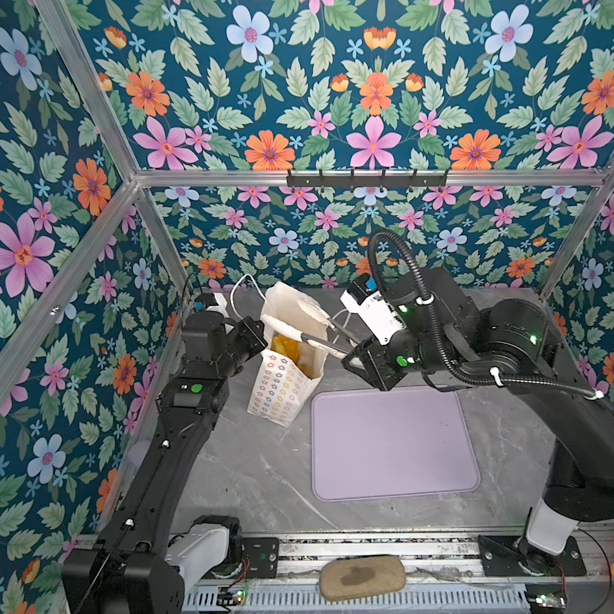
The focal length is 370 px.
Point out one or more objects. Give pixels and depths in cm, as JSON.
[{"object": "lilac silicone mat", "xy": [389, 441], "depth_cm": 90.8}]
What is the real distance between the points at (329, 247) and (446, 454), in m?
0.667
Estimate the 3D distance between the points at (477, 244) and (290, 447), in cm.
79.5
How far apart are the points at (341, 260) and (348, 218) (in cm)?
15.5
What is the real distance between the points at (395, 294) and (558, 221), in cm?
90.1
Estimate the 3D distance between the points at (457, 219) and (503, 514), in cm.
75.8
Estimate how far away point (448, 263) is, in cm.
119.5
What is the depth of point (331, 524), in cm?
80.6
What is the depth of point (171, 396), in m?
0.539
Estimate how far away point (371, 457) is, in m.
0.886
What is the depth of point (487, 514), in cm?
81.4
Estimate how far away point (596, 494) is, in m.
0.433
